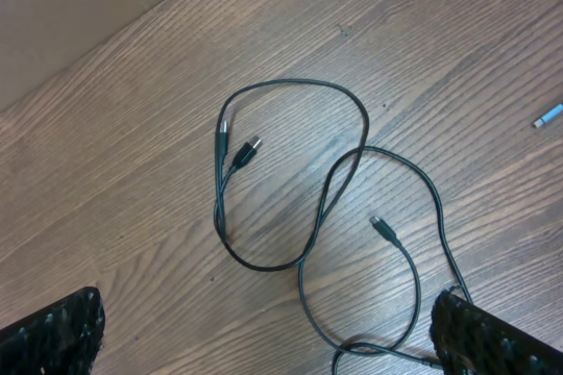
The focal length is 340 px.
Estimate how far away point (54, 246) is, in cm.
41.2
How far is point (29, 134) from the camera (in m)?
0.43
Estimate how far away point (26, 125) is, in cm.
42.8
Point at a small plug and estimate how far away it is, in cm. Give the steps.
Location: (246, 152)
Endpoints: (235, 166), (259, 138)
Size in pixels = √((259 − 235)² + (166 − 138)²) = 37 px
Real size ≈ 4.2 cm
Depth = focal length × real size / size in pixels = 340 × 4.2 / 37 = 38.6 cm
